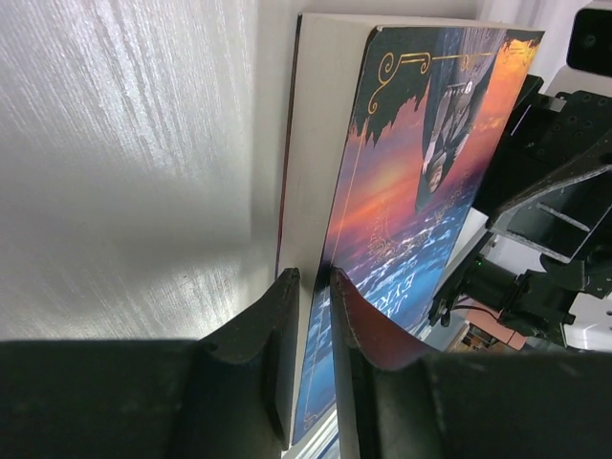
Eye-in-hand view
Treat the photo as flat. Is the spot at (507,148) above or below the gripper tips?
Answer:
above
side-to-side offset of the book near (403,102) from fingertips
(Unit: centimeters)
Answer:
2.8 cm right
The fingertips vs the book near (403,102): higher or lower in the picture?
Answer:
lower
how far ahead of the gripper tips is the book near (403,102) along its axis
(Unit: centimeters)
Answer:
2.5 cm
